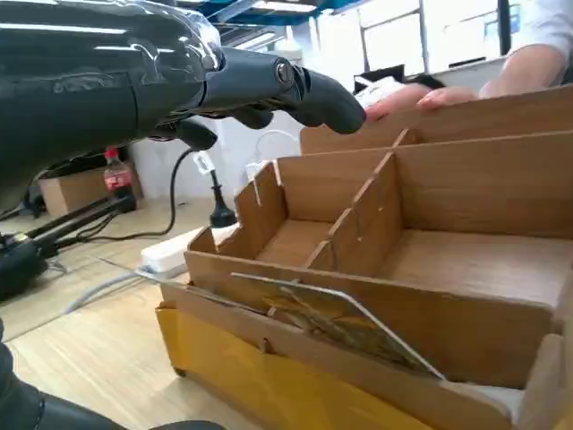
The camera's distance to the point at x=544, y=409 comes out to 104 mm.
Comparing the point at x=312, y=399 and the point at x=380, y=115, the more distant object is the point at x=380, y=115.
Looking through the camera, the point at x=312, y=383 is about 149 mm away.
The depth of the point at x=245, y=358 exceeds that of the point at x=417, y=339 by 37 mm.
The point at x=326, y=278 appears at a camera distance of 161 mm.
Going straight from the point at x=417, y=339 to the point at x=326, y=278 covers 41 mm.
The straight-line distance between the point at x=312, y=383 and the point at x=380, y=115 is 169 mm.
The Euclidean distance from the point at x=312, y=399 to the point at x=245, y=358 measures 41 mm.
